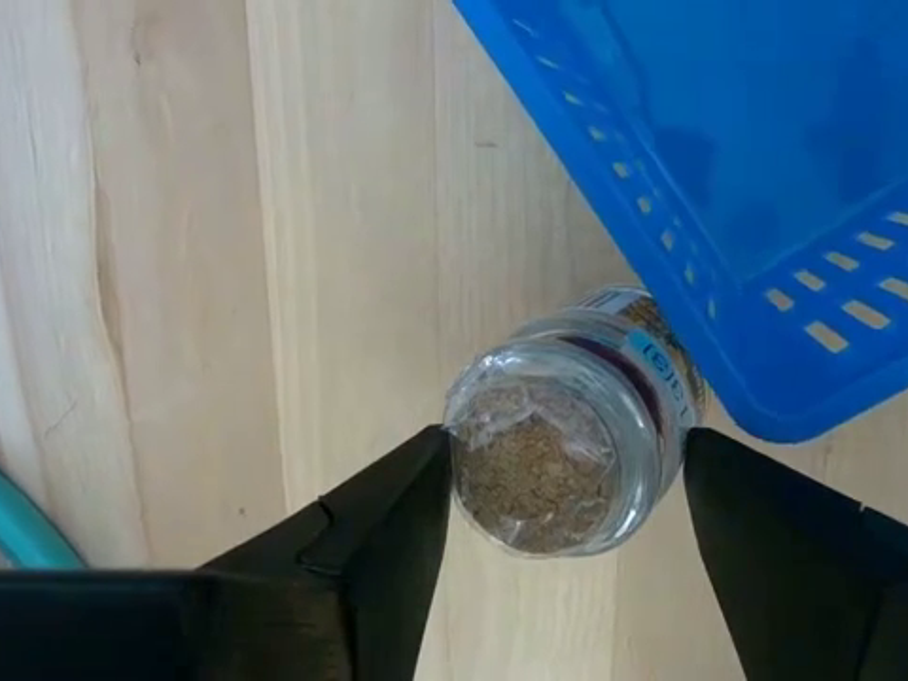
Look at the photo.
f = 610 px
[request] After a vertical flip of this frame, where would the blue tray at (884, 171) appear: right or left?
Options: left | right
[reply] right
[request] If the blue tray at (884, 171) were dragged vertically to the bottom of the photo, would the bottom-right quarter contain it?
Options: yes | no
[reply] yes
